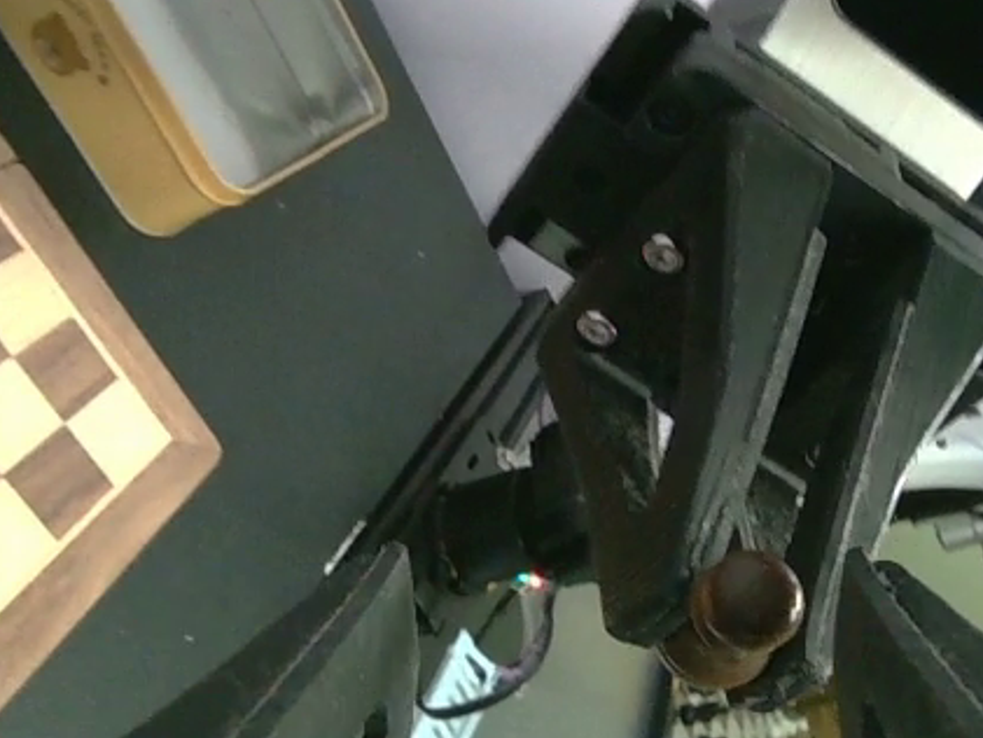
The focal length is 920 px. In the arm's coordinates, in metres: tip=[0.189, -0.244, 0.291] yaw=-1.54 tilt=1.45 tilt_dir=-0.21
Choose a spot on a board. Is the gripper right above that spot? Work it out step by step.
Board: pixel (40, 444)
Where the gripper would land: left of the picture
Offset right in the picture ≈ 0.049 m
Offset up in the picture ≈ 0.152 m
Picture right, in the arm's axes = (cos(yaw), sin(yaw)) = (cos(-1.54), sin(-1.54)) = (0.031, -1.000)
Picture up, in the arm's axes = (-sin(yaw), cos(yaw)) = (1.000, 0.031)
Move = offset right * picture right + offset up * picture up = 0.049 * (0.031, -1.000) + 0.152 * (1.000, 0.031) = (0.154, -0.044) m
New position = tip + move = (0.189, -0.244) + (0.154, -0.044) = (0.343, -0.288) m
Length of the move = sqrt(0.154^2 + (-0.044)^2) = 0.160 m
Lined up (within 0.02 m)? 0.160 >= 0.02, so no
